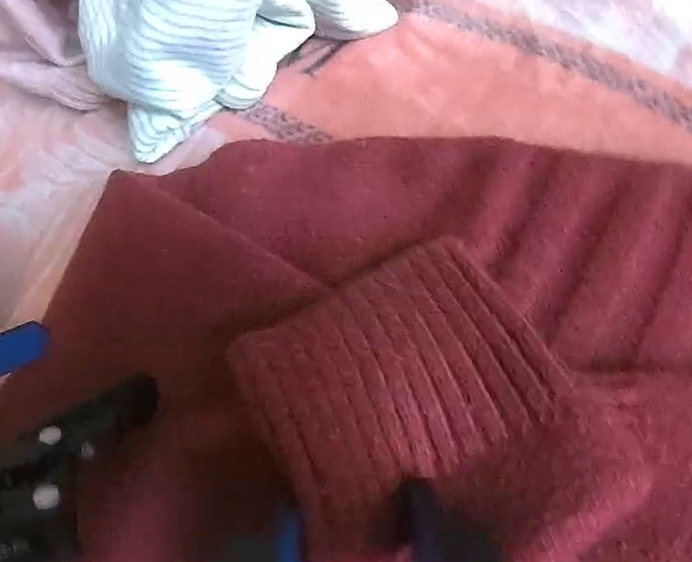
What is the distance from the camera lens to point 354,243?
177 mm

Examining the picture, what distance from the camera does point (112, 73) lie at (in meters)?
0.199

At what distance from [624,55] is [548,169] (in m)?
0.095

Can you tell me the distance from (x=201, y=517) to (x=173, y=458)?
2.2 cm

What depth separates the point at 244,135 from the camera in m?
0.244

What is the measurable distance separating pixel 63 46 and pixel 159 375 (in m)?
0.259

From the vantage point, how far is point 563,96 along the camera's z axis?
19.5 centimetres

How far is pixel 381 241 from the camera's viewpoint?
17.5 cm

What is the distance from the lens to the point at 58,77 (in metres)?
0.288

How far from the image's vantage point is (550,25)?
217 millimetres

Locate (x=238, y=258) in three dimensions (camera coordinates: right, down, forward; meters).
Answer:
(-0.038, -0.009, 0.178)

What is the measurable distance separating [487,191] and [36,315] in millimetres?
233

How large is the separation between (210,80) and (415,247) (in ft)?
0.396

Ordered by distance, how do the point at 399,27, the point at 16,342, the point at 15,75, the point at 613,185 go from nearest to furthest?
the point at 613,185, the point at 16,342, the point at 399,27, the point at 15,75

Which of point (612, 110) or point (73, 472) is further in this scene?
point (612, 110)

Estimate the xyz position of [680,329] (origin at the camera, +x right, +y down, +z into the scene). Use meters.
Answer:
(0.104, 0.011, 0.133)

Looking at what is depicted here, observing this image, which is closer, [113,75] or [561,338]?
[561,338]

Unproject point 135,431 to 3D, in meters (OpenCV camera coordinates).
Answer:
(-0.072, 0.048, 0.155)

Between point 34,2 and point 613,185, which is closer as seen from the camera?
point 613,185

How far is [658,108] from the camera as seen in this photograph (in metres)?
0.180

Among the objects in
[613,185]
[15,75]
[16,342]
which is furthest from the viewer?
[15,75]

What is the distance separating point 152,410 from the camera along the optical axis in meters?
0.158

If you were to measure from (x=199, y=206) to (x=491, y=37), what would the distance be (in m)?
0.160
